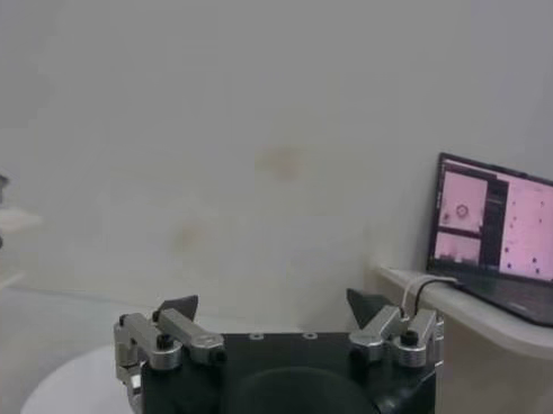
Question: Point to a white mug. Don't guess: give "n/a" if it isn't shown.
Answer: n/a

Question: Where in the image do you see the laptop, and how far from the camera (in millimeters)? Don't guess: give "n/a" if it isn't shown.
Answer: (502,232), 829 mm

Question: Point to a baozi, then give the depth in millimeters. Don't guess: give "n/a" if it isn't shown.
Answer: n/a

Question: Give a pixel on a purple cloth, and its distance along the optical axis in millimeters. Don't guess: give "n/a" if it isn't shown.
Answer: n/a

